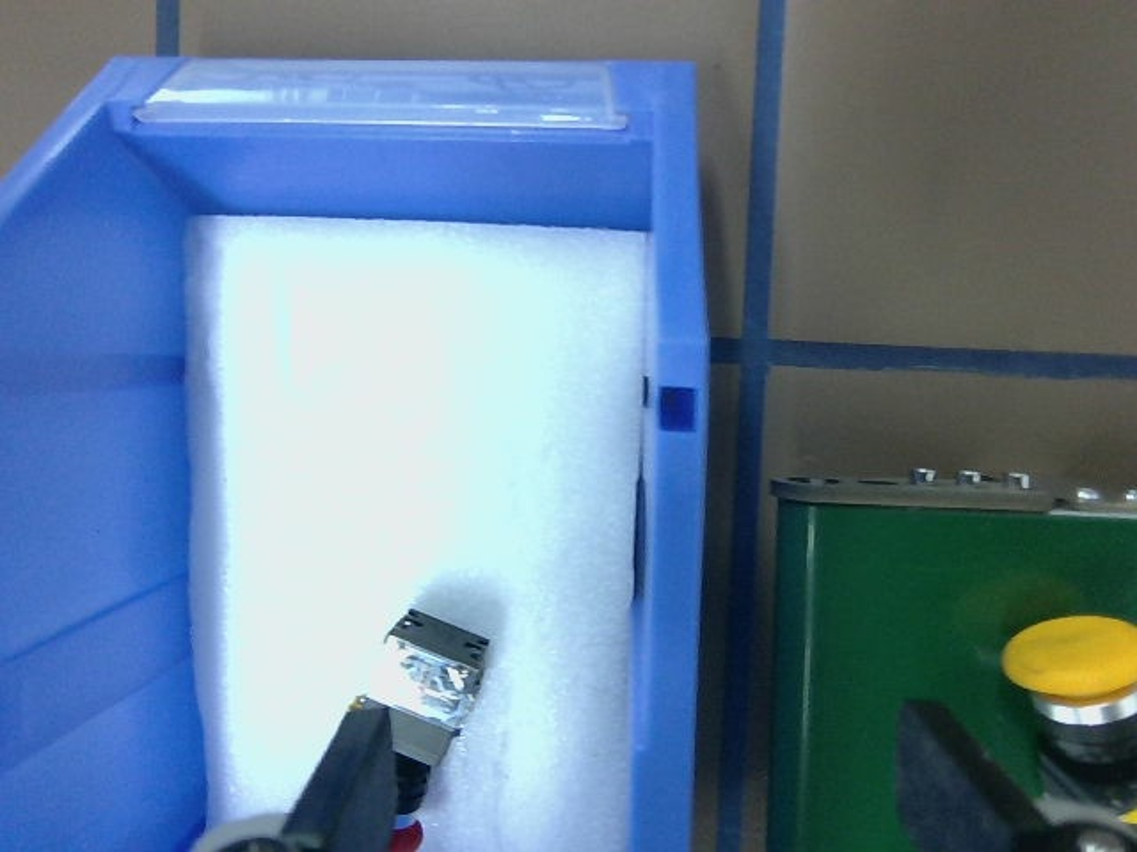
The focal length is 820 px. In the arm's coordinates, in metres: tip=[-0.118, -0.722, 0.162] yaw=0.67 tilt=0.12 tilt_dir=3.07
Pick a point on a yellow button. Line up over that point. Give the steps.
Yellow button: pixel (1079, 657)
Where the gripper would land: (640, 669)
Error right in the image: about 0.127 m
Error up in the image: about -0.017 m
Image right, in the arm's axes = (cos(yaw), sin(yaw)) = (cos(0.67), sin(0.67)) = (0.784, 0.621)
Image up, in the arm's axes = (-sin(yaw), cos(yaw)) = (-0.621, 0.784)
Move = error right * image right + error up * image up = 0.127 * (0.784, 0.621) + (-0.017) * (-0.621, 0.784) = (0.110, 0.066) m
New position = tip + move = (-0.118, -0.722) + (0.110, 0.066) = (-0.008, -0.656) m
Length of the move = sqrt(0.110^2 + 0.066^2) = 0.128 m
Already lined up (within 0.02 m)? 0.128 >= 0.02, so no
